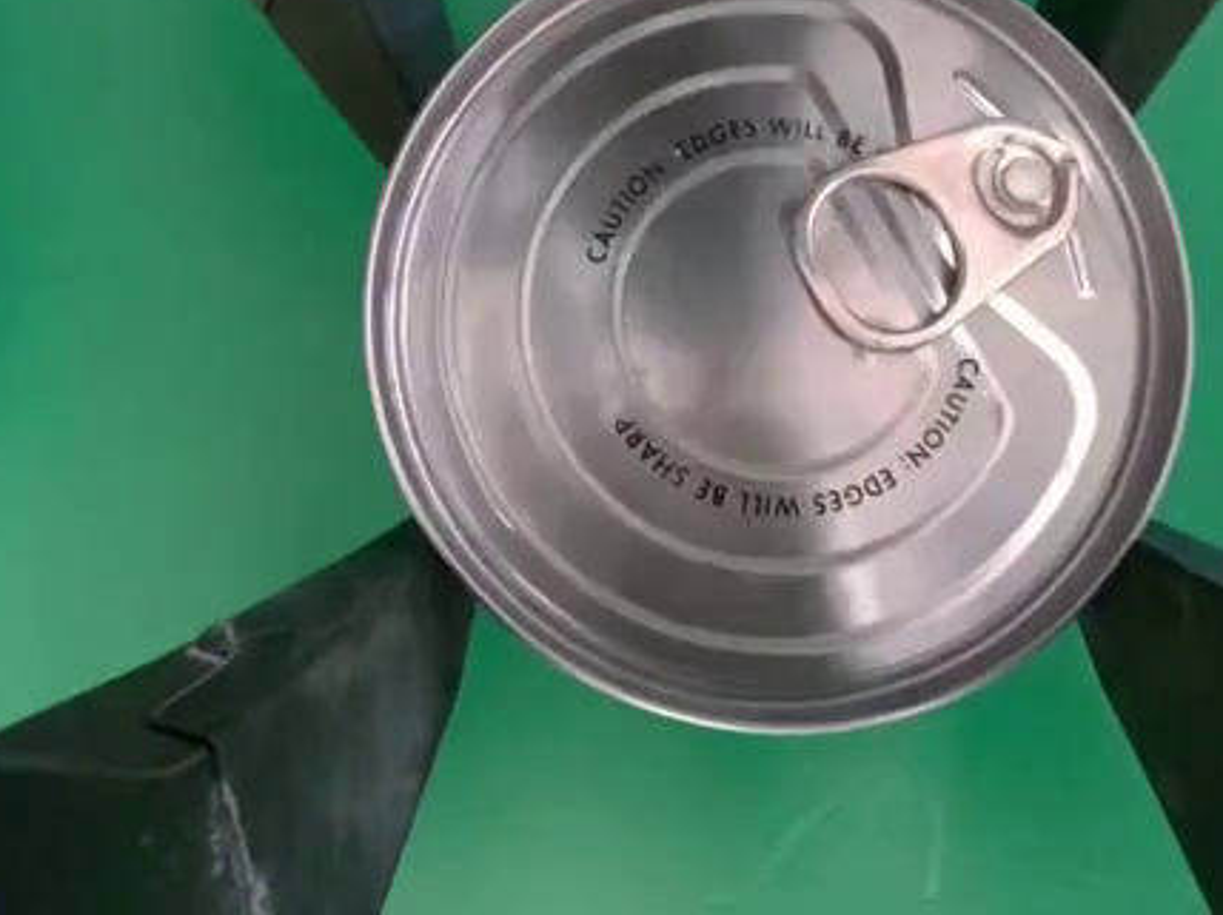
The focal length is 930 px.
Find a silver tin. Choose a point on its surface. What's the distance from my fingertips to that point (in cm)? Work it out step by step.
Where the fingertips would meet: at (801, 560), depth ~ 10.9 cm
Silver tin: at (785, 514), depth ~ 9.1 cm
Forward = object depth - fingertip depth = 9.1 - 10.9 = -1.8 cm
Right of the fingertips ~ -0.3 cm
Down from the fingertips ~ -0.8 cm
Straight-line distance = sqrt(forward**2 + right**2 + down**2) = sqrt((-1.8)**2 + (-0.3)**2 + (-0.8)**2) = 2.0 cm
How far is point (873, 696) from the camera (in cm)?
8.9
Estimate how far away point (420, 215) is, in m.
0.089
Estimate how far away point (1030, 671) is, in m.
0.132
